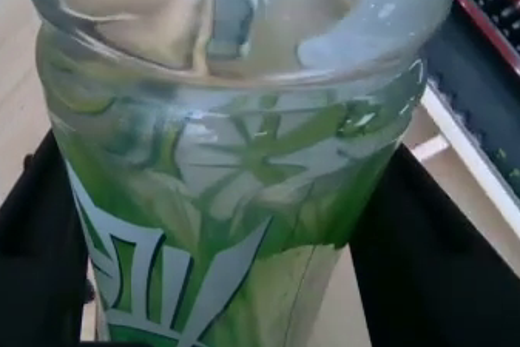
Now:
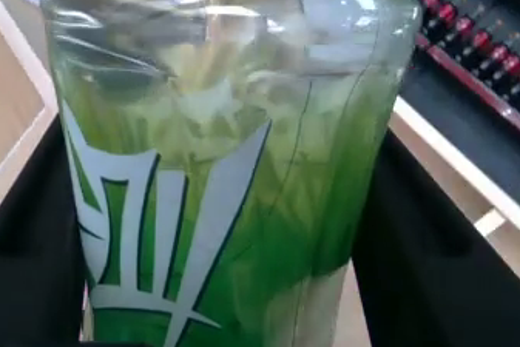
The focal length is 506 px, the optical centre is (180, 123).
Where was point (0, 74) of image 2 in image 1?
out of view
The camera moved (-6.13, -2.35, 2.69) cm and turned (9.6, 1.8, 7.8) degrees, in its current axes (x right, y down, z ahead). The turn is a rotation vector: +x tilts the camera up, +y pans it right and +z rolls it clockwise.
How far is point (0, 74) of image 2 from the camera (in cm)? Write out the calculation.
Same point in image 1: out of view, so can't triangulate
Depth ≈ 132.7 cm
